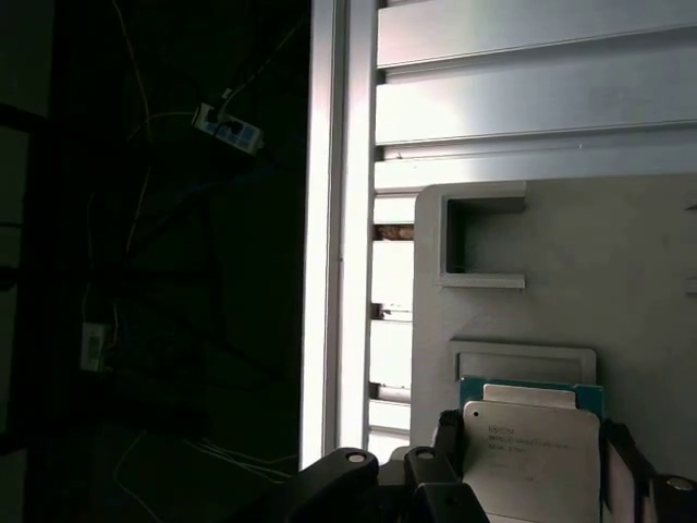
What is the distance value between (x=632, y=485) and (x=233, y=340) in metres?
1.100

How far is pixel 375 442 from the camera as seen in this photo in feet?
0.556

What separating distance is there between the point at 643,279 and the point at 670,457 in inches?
2.07

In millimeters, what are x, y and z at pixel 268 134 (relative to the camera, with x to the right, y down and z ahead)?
(-197, -340, 1085)

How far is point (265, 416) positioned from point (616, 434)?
1076 millimetres

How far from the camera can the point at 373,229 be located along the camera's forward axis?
0.537ft

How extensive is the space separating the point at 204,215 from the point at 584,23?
112.4 centimetres

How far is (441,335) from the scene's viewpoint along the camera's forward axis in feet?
0.496

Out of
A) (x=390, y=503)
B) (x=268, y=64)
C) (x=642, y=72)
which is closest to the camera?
(x=390, y=503)

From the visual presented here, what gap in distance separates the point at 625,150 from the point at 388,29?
3.70 inches

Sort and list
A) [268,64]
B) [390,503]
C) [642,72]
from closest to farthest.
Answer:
[390,503] → [642,72] → [268,64]

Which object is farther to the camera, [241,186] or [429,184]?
[241,186]

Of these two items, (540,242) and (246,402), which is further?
(246,402)

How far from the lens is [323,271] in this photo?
0.161 m

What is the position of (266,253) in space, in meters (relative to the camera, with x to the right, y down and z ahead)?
(-0.203, -0.042, 1.095)

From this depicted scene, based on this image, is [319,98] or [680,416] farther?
[319,98]

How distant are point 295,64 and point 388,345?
1048 millimetres

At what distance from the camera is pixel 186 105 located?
3.888 ft

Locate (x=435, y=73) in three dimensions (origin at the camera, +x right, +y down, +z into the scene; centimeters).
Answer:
(3.3, -7.2, 15.9)

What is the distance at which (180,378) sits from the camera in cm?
121.3

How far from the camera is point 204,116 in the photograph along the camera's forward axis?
45.52 inches

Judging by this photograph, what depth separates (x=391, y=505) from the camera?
0.107 metres

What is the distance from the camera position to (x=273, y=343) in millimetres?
1093
